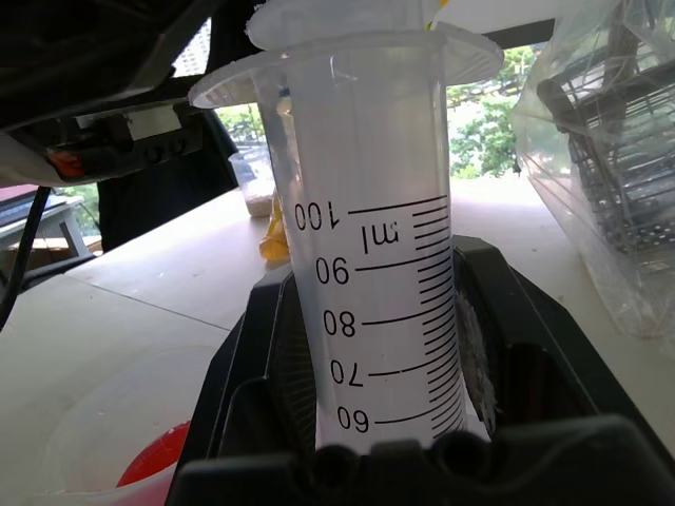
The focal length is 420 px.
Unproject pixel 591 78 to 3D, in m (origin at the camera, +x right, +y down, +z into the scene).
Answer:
(0.160, -0.107, 0.256)

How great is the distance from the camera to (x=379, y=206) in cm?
7.2

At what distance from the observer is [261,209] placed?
0.642 meters

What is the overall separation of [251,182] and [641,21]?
0.509m

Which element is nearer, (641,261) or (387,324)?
(387,324)

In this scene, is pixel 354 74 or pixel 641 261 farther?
pixel 641 261

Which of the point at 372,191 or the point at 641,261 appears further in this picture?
the point at 641,261

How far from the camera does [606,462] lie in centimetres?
5.1

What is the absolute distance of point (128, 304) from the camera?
1.420ft

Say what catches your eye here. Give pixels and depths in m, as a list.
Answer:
- syringe (370, 265): 0.074 m

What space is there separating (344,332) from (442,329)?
0.019m

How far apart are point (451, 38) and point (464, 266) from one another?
1.60 inches

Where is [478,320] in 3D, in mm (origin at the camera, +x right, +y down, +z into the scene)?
(25, 12, 72)

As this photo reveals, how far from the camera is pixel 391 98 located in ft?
0.232

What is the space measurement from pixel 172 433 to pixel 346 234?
166mm

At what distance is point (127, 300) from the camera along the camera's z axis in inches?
17.26

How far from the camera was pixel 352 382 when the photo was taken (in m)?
0.082

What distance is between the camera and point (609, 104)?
24.6 centimetres
